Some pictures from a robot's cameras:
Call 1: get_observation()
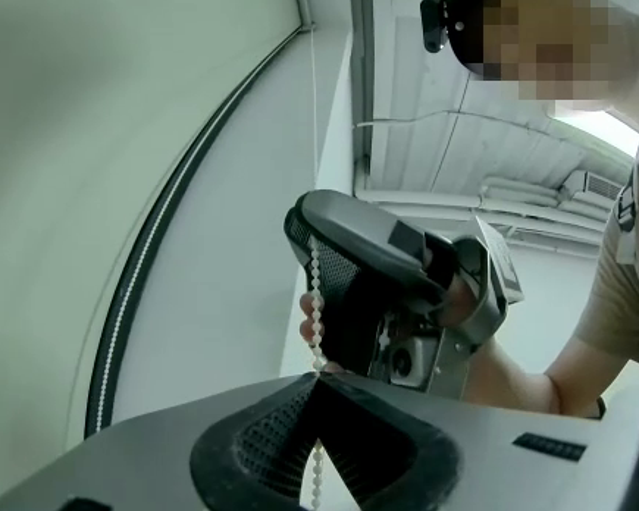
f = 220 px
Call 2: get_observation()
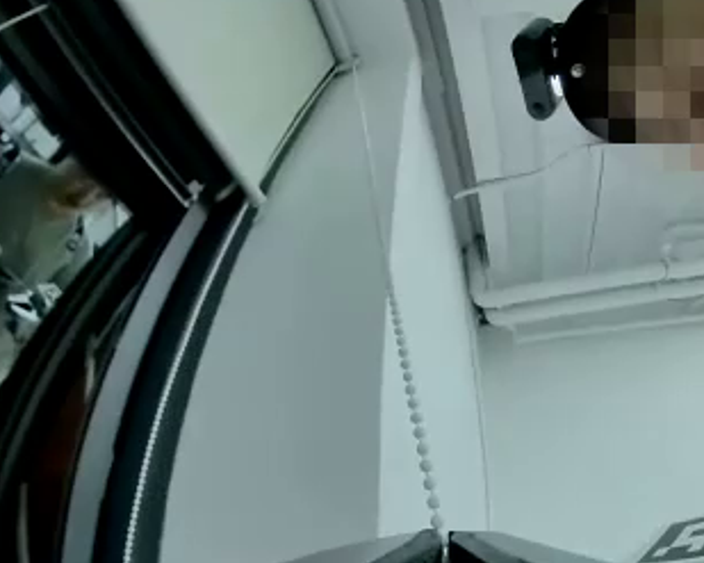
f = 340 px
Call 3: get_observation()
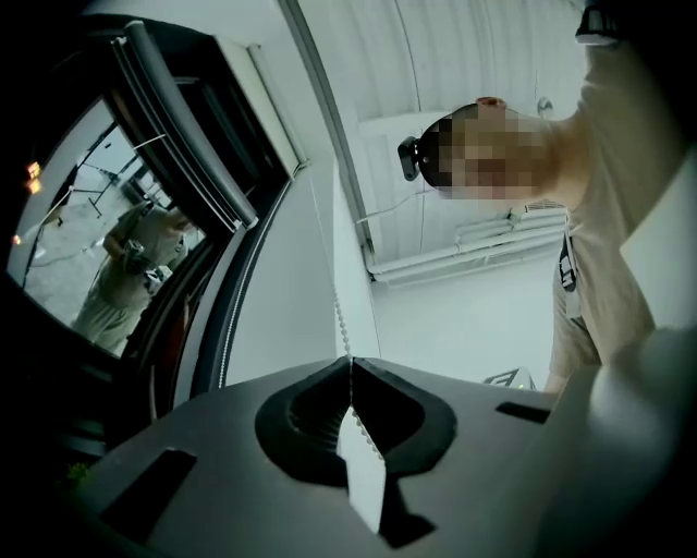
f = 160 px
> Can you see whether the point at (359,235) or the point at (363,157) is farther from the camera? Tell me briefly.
The point at (359,235) is deeper.
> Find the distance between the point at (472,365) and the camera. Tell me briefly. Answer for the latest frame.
Somewhere near 134.1 cm.
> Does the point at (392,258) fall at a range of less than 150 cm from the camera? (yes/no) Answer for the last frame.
no
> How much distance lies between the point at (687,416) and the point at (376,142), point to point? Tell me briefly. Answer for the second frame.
198.1 cm or so.
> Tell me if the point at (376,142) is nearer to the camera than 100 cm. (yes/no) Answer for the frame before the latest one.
yes
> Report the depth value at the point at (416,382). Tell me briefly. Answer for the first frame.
I'd estimate 11.1 cm.
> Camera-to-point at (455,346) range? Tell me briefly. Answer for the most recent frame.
The depth is 149.6 cm.
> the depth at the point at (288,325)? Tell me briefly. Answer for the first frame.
About 22.6 cm.
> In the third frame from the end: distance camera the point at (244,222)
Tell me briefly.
The point at (244,222) sits about 30.1 cm away.
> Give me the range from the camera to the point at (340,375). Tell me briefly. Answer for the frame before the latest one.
The depth is 29.6 cm.
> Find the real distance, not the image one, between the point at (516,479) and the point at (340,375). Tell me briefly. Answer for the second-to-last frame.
My estimate is 159.4 cm.
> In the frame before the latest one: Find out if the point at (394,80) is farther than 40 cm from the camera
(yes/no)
yes
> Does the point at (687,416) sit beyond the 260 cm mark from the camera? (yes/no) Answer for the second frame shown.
no
